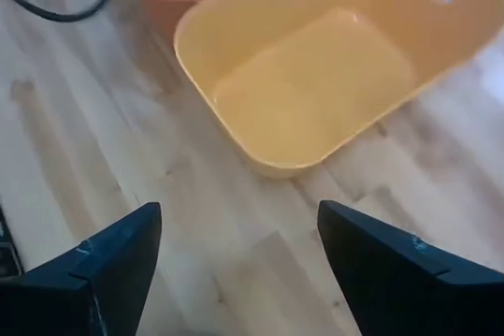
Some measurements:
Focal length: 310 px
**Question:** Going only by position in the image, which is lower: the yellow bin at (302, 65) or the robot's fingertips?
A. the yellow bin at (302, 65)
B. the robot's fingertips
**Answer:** B.

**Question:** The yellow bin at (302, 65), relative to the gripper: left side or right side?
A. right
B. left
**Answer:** A.

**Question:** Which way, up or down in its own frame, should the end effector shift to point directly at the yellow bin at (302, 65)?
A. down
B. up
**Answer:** B.

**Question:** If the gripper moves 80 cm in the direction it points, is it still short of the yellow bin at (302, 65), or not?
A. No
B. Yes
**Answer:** A.

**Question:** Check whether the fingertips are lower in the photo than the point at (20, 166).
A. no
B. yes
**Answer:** B.

